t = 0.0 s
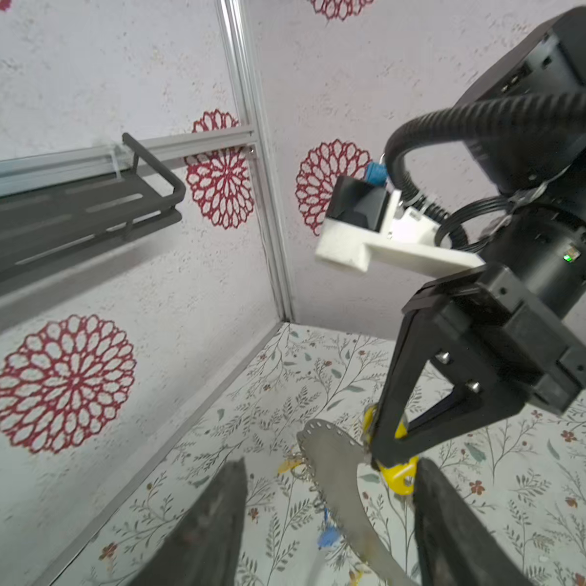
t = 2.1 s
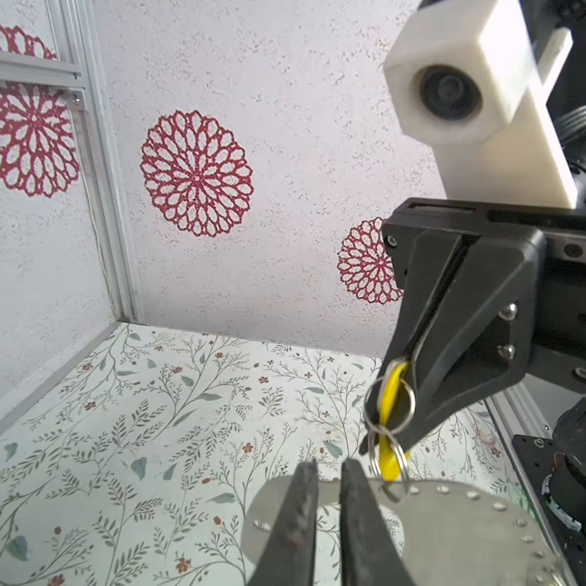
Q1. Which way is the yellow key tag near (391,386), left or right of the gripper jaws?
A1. right

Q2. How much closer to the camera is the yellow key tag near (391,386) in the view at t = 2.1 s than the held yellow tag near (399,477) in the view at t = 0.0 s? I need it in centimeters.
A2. 7.1

